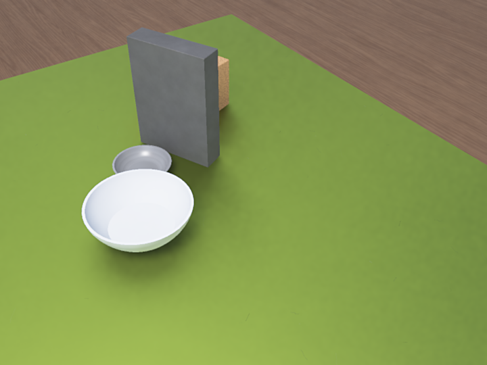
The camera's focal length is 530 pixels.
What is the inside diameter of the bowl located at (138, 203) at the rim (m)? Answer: About 0.155 m
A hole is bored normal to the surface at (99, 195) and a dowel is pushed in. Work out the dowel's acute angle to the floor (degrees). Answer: About 24 deg
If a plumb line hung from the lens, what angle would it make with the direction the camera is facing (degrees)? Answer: About 49 deg
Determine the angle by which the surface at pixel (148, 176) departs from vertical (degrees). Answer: About 21 deg
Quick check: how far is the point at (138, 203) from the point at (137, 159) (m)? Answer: About 0.119 m
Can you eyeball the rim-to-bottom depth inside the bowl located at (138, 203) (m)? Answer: About 0.045 m
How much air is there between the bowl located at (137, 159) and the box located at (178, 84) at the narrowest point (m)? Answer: About 0.018 m
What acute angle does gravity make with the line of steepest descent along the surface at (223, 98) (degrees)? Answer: About 0 deg
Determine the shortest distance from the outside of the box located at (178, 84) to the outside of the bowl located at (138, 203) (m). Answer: About 0.097 m
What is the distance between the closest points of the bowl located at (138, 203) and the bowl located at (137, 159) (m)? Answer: About 0.019 m
